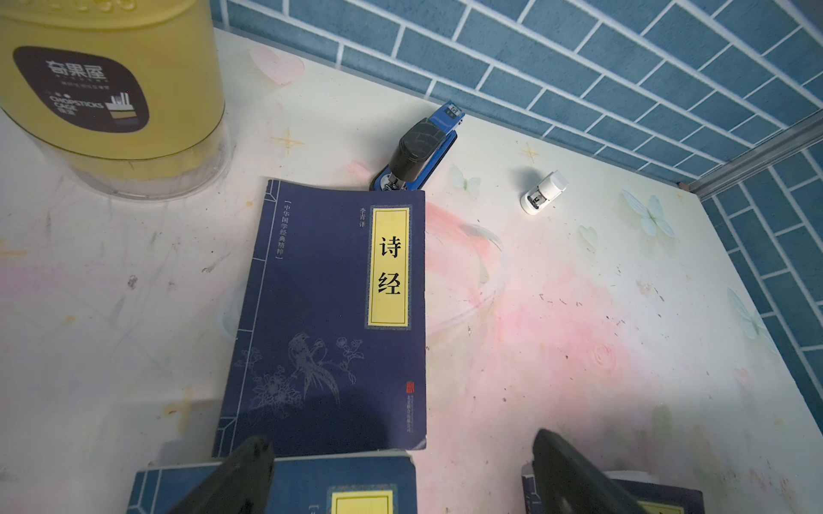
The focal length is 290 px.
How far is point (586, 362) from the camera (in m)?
0.299
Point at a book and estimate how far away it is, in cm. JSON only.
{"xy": [327, 381], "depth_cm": 19.4}
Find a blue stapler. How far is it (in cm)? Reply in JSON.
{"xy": [427, 141], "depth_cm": 24.6}
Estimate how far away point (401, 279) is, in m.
0.222
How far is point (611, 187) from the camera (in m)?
0.450
